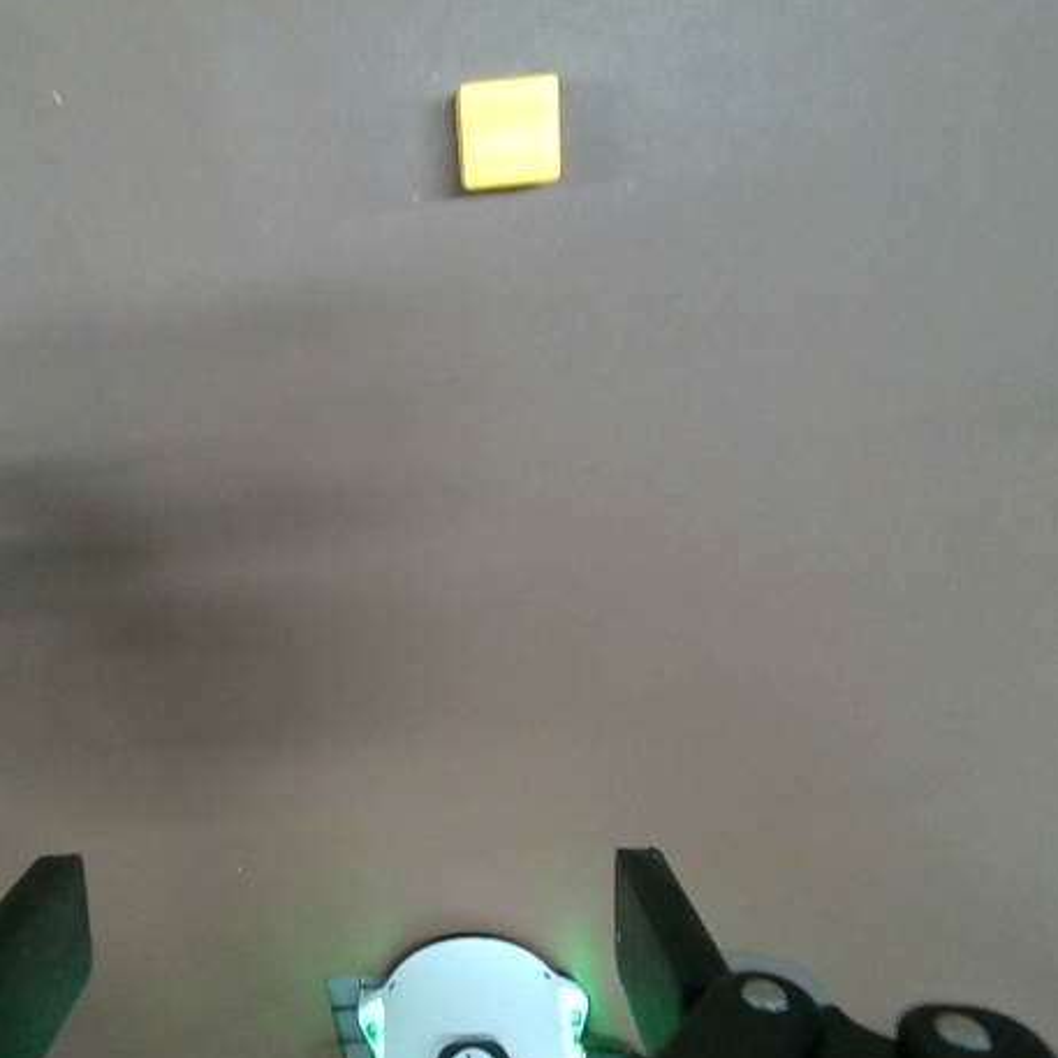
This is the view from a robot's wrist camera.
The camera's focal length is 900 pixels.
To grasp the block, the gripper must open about 55mm.
